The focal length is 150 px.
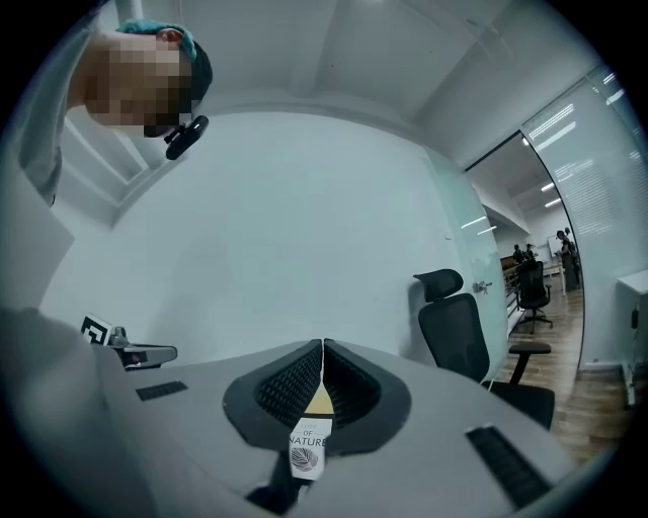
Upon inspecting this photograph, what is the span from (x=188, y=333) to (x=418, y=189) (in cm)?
170.1

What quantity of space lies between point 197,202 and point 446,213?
5.749 feet

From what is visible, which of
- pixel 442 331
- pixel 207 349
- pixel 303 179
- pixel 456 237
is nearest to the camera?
pixel 207 349

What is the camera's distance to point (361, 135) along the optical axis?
106.0 cm

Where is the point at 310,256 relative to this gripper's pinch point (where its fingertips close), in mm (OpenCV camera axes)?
(-64, -84, 602)

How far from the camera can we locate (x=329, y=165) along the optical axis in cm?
87.3

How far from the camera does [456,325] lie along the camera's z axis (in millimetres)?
594

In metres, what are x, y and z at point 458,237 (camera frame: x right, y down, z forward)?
(1.128, -0.222, 1.058)

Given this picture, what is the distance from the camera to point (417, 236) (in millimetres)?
918

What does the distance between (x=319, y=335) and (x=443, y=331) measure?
576 mm

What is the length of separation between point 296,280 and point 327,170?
0.69m

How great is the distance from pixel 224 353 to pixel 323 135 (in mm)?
1454

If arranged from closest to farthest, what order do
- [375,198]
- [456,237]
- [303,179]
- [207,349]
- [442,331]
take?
[207,349], [442,331], [303,179], [375,198], [456,237]

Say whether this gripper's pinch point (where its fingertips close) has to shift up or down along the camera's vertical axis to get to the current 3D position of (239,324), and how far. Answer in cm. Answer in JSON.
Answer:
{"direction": "down", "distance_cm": 20.1}

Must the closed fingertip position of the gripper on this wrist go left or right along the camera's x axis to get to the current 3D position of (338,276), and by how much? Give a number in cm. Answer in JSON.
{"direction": "right", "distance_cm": 6.9}

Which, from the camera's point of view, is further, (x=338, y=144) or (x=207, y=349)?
(x=338, y=144)

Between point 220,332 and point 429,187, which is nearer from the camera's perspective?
point 220,332

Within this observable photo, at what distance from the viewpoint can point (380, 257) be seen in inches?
31.61

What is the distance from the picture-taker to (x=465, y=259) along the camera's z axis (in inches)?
40.14

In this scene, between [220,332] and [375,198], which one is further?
[375,198]

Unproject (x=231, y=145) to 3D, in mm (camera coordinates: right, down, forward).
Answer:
(-597, -750, 739)

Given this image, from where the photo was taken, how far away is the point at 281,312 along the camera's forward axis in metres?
0.62

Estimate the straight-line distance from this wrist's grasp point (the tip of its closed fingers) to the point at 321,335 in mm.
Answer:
592

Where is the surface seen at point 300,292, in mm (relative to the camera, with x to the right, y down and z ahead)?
(-111, 130, 659)

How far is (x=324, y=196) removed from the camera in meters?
0.81

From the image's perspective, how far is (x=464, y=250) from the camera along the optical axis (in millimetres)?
1042

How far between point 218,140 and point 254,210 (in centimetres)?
66.9
